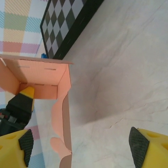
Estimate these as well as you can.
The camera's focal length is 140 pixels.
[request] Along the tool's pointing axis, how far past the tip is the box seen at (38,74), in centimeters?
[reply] Around 19.7 centimeters
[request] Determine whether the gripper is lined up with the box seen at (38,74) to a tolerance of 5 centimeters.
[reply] No
